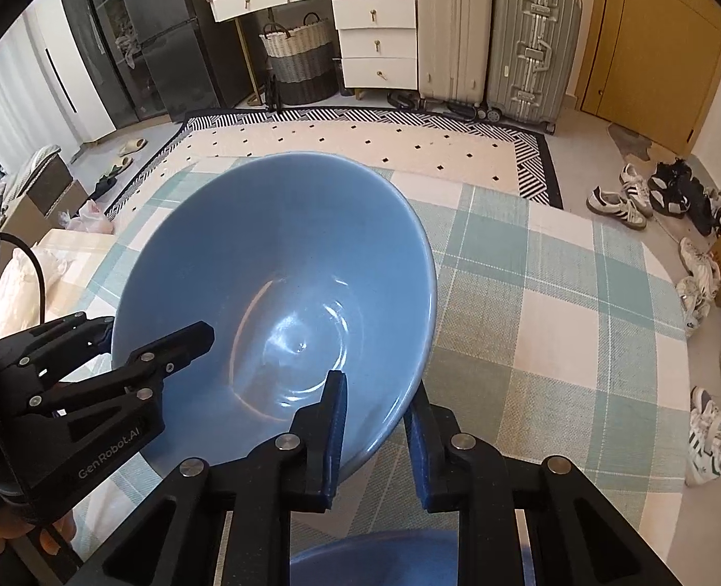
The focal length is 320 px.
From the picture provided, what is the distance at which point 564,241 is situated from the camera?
275 millimetres

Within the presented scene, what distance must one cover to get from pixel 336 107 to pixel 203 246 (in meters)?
1.549

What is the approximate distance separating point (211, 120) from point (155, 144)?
0.433 meters

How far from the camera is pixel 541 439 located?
187 mm

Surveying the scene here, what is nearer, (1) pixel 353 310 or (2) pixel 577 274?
(1) pixel 353 310

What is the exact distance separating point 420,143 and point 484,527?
131.2 centimetres

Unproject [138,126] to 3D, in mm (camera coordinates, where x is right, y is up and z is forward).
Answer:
(-1899, 1423, 1938)

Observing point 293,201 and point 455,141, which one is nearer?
point 293,201

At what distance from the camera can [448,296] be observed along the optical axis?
257 millimetres

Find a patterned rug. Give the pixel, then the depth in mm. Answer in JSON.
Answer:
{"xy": [357, 137], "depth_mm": 1237}

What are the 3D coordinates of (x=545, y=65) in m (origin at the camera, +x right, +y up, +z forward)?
(0.763, 0.973, 0.914)

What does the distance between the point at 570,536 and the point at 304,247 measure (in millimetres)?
187

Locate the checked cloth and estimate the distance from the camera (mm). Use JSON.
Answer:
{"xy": [538, 319], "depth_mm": 236}

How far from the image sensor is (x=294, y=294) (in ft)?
0.648

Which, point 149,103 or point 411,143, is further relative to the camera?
point 149,103

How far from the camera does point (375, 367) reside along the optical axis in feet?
0.491

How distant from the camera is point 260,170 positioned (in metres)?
0.171

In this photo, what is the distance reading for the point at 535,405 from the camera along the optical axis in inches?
7.90

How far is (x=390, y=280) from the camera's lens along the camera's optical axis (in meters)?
0.154
